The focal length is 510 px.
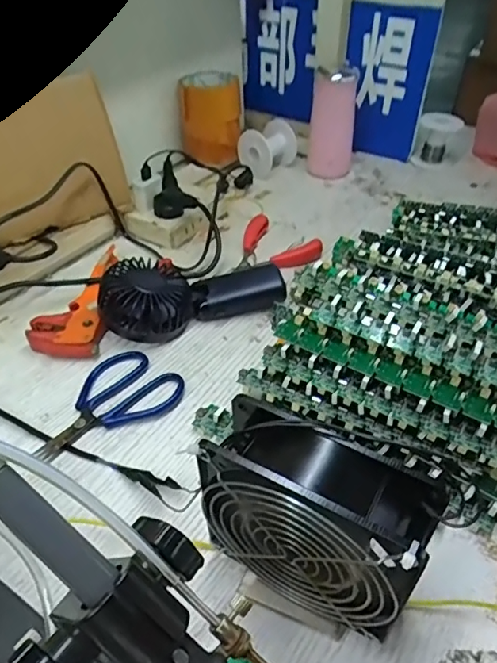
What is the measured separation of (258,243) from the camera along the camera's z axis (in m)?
0.615

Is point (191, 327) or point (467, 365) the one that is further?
point (191, 327)

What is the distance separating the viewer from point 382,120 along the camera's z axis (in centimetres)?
75.4

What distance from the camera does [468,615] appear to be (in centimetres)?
29.8

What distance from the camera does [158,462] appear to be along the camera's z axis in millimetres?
389

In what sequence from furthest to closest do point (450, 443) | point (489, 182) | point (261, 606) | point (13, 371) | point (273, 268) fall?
point (489, 182)
point (273, 268)
point (13, 371)
point (450, 443)
point (261, 606)

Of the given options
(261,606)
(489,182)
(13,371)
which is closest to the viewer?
(261,606)

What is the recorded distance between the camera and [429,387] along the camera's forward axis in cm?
36.8

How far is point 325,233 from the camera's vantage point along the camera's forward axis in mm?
629

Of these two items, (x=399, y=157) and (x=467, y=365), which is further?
(x=399, y=157)

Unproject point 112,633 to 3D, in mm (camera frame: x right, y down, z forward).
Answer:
(-44, 98, 160)

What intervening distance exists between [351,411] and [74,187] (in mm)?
388

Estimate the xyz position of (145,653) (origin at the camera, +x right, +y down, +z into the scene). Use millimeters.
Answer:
(-34, 105, 161)

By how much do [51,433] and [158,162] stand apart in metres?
0.369

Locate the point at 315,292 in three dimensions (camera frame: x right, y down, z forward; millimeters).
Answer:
(56, -32, 422)

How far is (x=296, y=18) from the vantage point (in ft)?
2.425

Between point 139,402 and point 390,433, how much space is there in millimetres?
205

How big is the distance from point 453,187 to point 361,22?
0.249 meters

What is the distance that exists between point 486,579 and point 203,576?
0.184 metres

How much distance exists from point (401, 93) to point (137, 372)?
54.3 centimetres

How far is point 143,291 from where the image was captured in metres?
0.468

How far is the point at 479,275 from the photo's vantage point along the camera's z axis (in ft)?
1.520

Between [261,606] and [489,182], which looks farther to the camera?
[489,182]
